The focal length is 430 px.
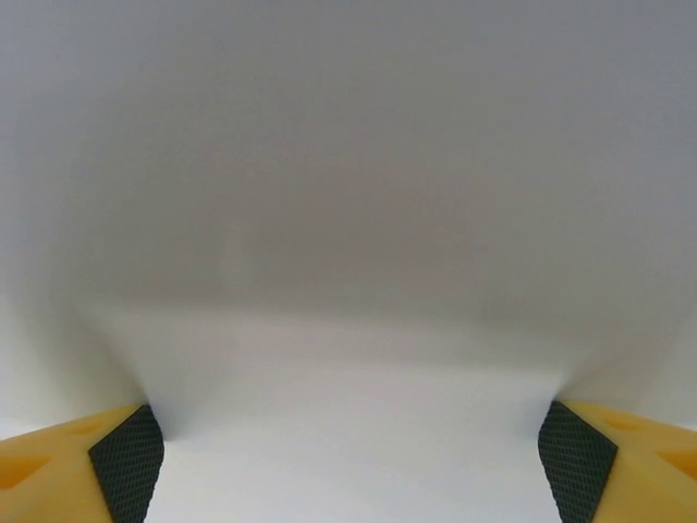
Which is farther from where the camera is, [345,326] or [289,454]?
[289,454]

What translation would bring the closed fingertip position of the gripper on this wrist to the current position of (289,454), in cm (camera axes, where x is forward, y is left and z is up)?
(0.5, 1.4, -0.9)

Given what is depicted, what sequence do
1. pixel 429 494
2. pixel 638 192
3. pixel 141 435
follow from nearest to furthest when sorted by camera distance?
pixel 638 192
pixel 141 435
pixel 429 494

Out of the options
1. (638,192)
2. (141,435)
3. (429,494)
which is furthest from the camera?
(429,494)

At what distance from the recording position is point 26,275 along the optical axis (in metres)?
0.072

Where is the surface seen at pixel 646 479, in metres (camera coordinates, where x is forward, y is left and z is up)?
(0.061, -0.044, -0.031)

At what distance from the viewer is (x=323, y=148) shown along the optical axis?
0.199 feet

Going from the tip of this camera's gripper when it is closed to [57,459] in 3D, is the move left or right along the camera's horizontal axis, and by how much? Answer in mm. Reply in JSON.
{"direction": "left", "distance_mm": 47}

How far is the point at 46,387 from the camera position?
8.7 cm

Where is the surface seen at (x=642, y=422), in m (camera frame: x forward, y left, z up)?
(0.076, -0.053, -0.028)

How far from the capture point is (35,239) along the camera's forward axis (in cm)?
6.8

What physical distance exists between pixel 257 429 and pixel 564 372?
0.213 ft

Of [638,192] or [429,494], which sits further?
[429,494]

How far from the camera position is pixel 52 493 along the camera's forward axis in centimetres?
6.1

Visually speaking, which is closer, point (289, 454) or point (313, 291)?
point (313, 291)

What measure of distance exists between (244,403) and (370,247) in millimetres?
45

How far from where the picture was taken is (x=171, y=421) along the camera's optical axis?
0.092 metres

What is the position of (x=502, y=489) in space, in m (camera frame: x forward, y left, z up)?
(0.106, -0.040, -0.056)

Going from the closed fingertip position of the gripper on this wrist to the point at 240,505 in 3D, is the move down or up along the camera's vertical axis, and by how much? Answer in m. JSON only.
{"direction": "down", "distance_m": 0.027}

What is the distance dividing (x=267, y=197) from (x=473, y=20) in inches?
1.42

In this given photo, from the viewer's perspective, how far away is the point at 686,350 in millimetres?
81

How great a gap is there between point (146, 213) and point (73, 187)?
0.036 feet

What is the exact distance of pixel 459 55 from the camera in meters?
0.054

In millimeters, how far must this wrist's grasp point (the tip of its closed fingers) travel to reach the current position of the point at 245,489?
36

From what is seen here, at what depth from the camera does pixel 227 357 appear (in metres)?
0.082

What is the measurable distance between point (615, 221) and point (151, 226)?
73mm

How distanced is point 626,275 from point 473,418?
4.2 cm
